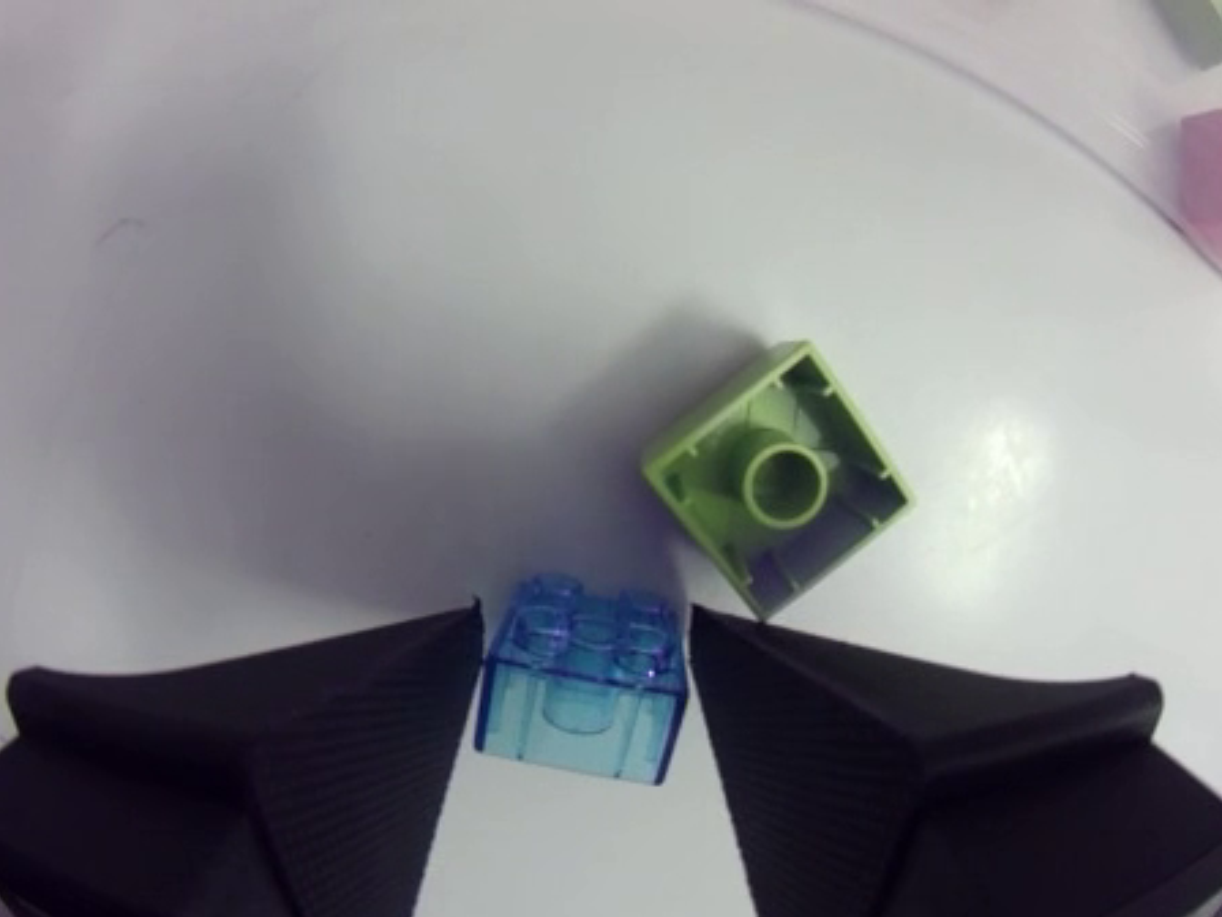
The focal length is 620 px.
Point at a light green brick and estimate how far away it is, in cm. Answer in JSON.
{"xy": [778, 478], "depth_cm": 9.6}
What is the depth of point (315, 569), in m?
0.122
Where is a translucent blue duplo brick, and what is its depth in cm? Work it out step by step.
Pixel: (585, 694)
Endpoints: (488, 658), (686, 697)
Span in pixels = sqrt((686 - 488)^2 + (697 - 658)^2) = 202 px
Real span: about 3.6 cm
Distance from the camera = focal length * real span / span in pixels = 620 * 3.6 / 202 = 11.0 cm
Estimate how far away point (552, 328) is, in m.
0.110
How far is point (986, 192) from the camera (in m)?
0.099
